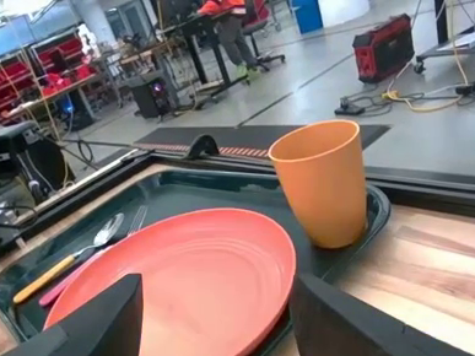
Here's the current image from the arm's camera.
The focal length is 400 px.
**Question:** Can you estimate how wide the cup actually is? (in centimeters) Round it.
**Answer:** 7

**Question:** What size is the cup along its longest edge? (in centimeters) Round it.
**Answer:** 12

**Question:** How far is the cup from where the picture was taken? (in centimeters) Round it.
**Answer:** 34

